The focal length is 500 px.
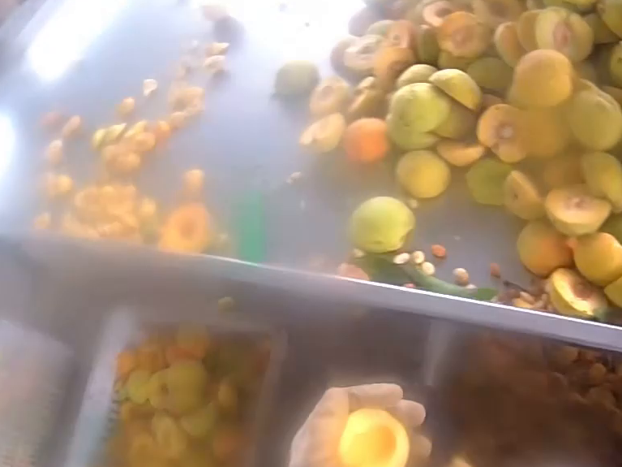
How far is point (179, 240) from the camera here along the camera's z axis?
0.623m

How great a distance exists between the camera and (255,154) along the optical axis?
736 millimetres

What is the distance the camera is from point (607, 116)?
0.407 metres

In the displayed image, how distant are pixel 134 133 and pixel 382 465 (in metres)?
0.697

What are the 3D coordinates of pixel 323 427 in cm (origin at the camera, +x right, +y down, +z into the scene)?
(0.8, 13.5, 33.1)

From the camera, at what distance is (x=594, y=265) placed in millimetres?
399

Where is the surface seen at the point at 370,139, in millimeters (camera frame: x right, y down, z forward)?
(68, -111, 578)

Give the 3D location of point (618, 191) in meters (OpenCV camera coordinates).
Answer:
(0.286, -0.049, 0.406)

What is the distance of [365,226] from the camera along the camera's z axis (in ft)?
1.679

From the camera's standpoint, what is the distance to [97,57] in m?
1.575

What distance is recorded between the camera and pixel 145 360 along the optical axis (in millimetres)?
790

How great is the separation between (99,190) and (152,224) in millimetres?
165

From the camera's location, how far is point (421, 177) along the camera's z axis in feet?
1.781

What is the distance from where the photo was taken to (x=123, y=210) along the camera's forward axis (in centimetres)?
71.8
